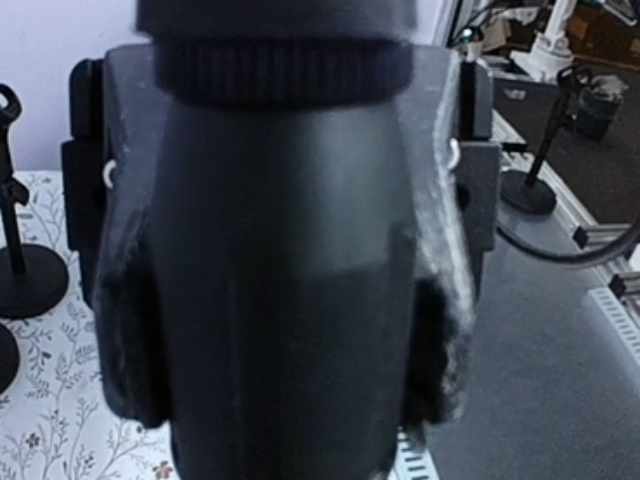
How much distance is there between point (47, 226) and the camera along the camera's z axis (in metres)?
0.696

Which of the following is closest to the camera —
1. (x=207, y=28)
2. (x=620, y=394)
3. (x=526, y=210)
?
(x=207, y=28)

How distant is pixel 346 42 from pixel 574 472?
2.048ft

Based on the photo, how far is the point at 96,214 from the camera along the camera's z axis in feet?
0.457

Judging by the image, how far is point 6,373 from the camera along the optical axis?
1.673 ft

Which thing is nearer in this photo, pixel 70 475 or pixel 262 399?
pixel 262 399

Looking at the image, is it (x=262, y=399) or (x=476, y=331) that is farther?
(x=476, y=331)

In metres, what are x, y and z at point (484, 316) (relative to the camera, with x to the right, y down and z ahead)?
(0.203, 0.094, 0.709)

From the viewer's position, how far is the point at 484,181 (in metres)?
0.143

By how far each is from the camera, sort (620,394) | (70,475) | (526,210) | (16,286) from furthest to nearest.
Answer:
(526,210) > (620,394) > (16,286) > (70,475)

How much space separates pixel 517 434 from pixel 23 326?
0.533 metres

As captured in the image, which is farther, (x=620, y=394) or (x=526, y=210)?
(x=526, y=210)

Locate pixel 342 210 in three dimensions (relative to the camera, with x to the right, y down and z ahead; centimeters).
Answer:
(0.2, -0.2, 4.5)

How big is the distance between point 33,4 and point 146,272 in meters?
0.787

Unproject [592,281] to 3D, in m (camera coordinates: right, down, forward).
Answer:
(0.397, 0.062, 0.801)

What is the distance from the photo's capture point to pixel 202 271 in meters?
0.045

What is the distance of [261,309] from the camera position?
4.5 centimetres

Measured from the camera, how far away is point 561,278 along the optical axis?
2.608ft

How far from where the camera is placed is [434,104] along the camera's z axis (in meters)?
0.087

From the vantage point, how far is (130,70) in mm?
98

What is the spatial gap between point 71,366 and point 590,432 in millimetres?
555

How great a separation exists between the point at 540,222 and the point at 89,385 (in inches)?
27.53

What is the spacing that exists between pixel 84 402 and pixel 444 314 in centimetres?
54.0
